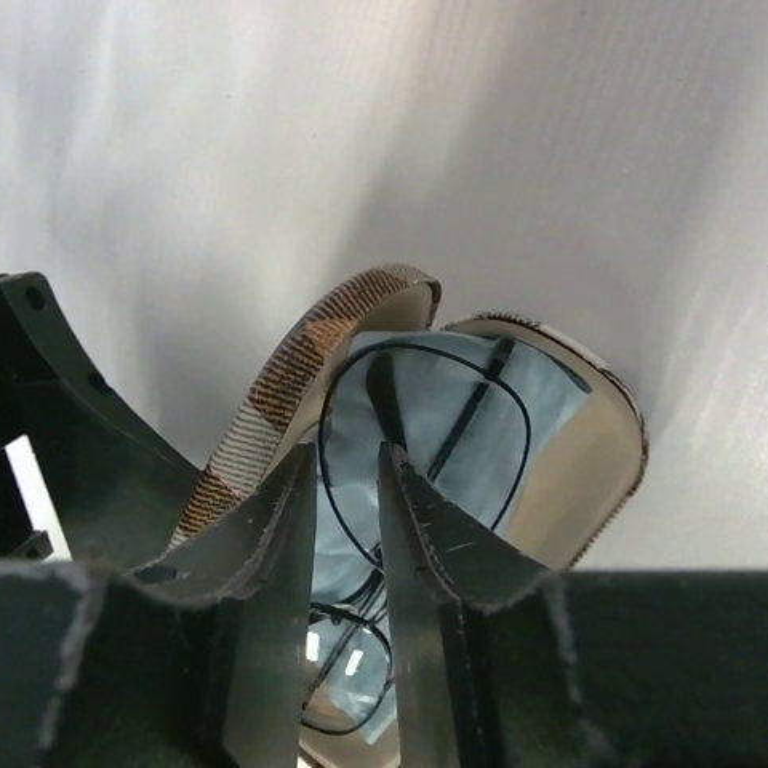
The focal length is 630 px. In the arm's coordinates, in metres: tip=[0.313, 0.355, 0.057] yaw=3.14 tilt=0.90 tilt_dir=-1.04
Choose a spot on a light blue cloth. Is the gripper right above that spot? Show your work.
Light blue cloth: at (434, 384)
Spot straight below the gripper: (369, 449)
Offset right in the picture ≈ 0.013 m
Offset up in the picture ≈ 0.017 m
Picture right, in the arm's axes = (cos(yaw), sin(yaw)) = (cos(3.14), sin(3.14)) = (-1.000, 0.002)
Picture up, in the arm's axes = (-sin(yaw), cos(yaw)) = (-0.002, -1.000)
Move = offset right * picture right + offset up * picture up = 0.013 * (-1.000, 0.002) + 0.017 * (-0.002, -1.000) = (-0.013, -0.017) m
New position = tip + move = (0.313, 0.355) + (-0.013, -0.017) = (0.300, 0.338) m
Distance to move = sqrt((-0.013)^2 + (-0.017)^2) = 0.021 m
Lined up (within 0.02 m)? 0.021 >= 0.02, so no
